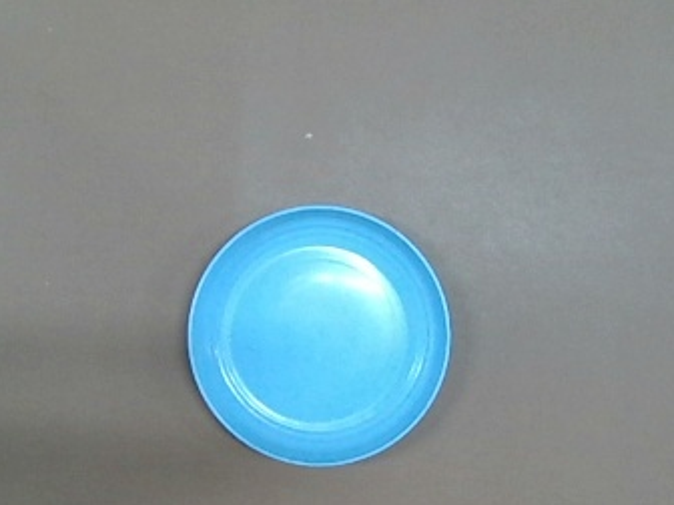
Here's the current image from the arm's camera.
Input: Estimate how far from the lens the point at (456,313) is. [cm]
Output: about 60.7cm
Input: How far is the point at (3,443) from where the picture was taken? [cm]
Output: about 60.3cm
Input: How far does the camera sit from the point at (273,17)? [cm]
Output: about 61.2cm
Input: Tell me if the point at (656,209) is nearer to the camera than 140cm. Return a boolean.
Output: true
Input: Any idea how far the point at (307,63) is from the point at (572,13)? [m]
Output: about 0.206m
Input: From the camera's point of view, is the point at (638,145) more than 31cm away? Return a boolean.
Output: true
